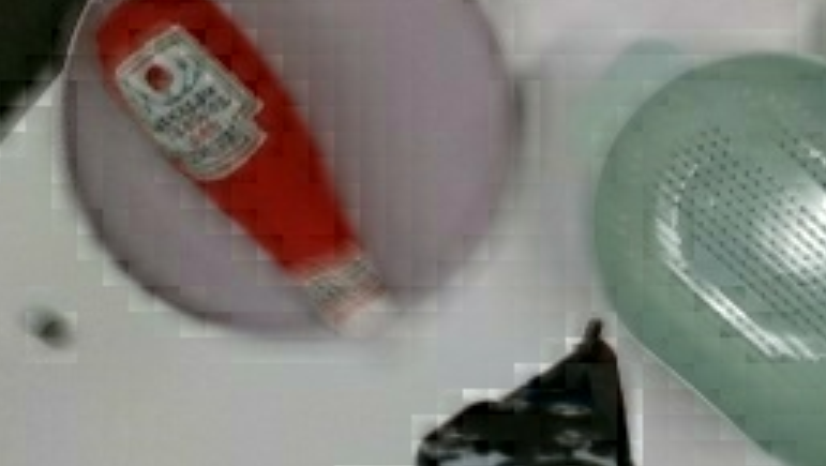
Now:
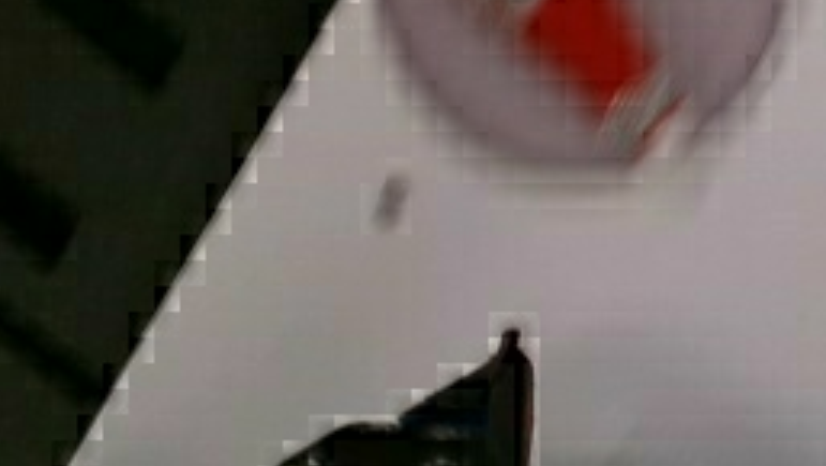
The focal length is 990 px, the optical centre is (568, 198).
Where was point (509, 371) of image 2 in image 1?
on the gripper
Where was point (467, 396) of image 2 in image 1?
on the gripper
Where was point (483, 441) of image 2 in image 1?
on the gripper
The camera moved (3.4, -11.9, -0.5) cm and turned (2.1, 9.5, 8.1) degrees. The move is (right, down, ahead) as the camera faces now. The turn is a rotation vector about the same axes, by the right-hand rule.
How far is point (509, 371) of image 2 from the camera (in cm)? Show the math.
Same point in image 1: it moves with the camera, so can't triangulate
Estimated depth ≈ 14.4 cm
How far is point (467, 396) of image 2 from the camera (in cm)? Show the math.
Same point in image 1: it moves with the camera, so can't triangulate
Estimated depth ≈ 13.2 cm
